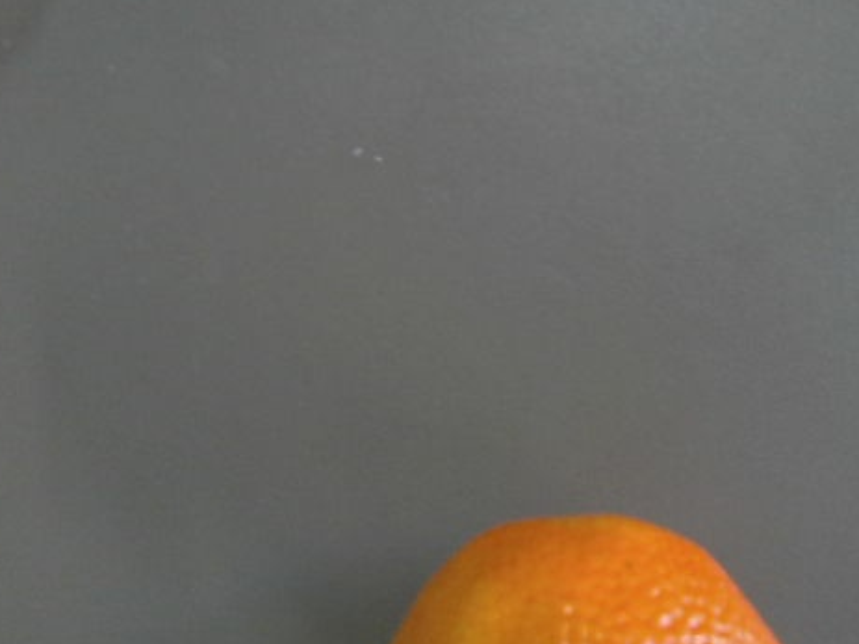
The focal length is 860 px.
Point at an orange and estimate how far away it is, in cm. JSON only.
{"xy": [574, 604], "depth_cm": 12.6}
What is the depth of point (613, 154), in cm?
19.6
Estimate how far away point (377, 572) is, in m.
0.19
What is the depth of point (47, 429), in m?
0.20
